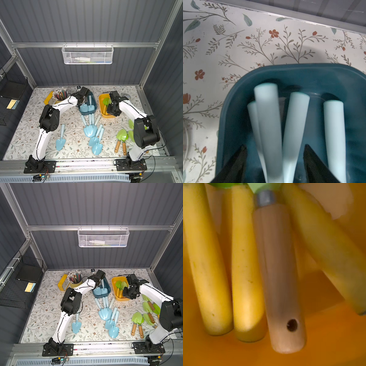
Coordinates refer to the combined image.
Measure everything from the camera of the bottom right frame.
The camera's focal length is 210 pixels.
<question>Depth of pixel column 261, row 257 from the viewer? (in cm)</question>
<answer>12.0 centimeters</answer>
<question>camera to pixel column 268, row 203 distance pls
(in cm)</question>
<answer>12.0 centimeters</answer>
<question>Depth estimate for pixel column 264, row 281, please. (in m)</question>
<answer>0.120 meters</answer>
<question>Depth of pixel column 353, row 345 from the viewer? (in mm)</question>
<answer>118 millimeters</answer>
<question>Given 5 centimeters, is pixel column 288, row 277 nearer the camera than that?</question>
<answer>no</answer>
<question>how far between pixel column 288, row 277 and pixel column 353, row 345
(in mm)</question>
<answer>54 millimeters</answer>
